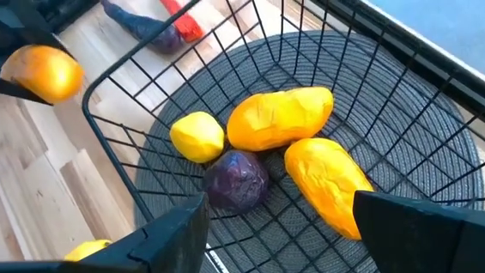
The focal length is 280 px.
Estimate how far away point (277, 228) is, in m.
0.294
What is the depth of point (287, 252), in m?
0.284
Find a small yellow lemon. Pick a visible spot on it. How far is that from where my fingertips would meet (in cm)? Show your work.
Where the fingertips would meet: pixel (283, 203), depth ≈ 10.9 cm
Small yellow lemon: pixel (197, 134), depth ≈ 29.7 cm
Ahead = object depth - fingertip depth = 29.7 - 10.9 = 18.8 cm
Right of the fingertips ≈ -7.5 cm
Down from the fingertips ≈ -4.1 cm
Total distance = √(ahead² + right² + down²) = √(18.8² + (-7.5)² + (-4.1)²) = 20.7 cm
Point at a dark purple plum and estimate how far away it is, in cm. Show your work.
Location: (235, 181)
Edge pixels: (218, 159), (253, 208)
Size in pixels = √((253 - 218)² + (208 - 159)²) = 60 px
Physical size ≈ 5.9 cm
Distance = focal length × physical size / size in pixels = 280 × 5.9 / 60 = 27.5 cm
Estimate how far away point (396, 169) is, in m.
0.287
